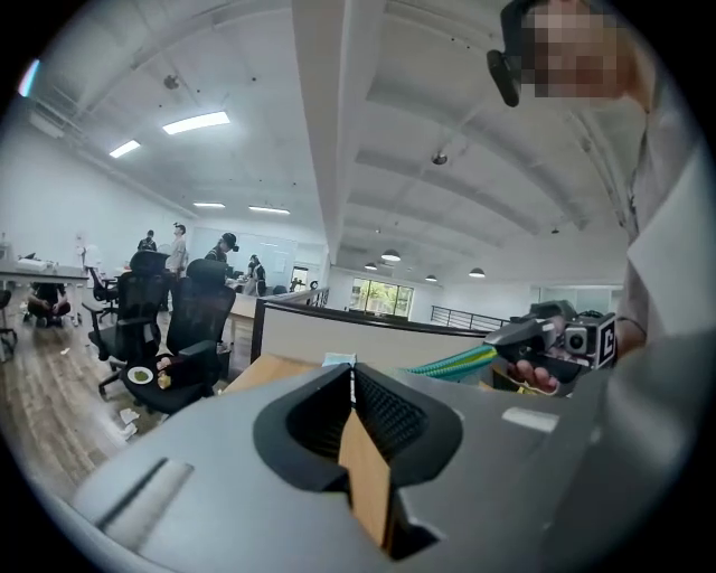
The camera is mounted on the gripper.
Input: What's the 3D distance the spot at pixel (241, 144) to the spot at pixel (457, 187)? Report lengths in feet.
Output: about 16.6ft
Input: camera to the spot at pixel (457, 187) longer than camera to the spot at pixel (387, 298)?
Output: no
Input: The spot at pixel (425, 174) — depth? Report lengths in feet.
Output: about 10.6ft
Input: The spot at pixel (474, 217) is it farther from camera than the spot at pixel (225, 166)?
Output: yes
Input: So is the spot at pixel (199, 292) further from the camera than 8ft, would you say?
Output: no
Input: depth of the spot at pixel (241, 144)
Report lengths in feet.
Output: about 8.7ft
Input: Give an estimate of the distance between the spot at pixel (225, 166) and the spot at pixel (425, 174). Report lengths in feet.
Output: about 16.7ft
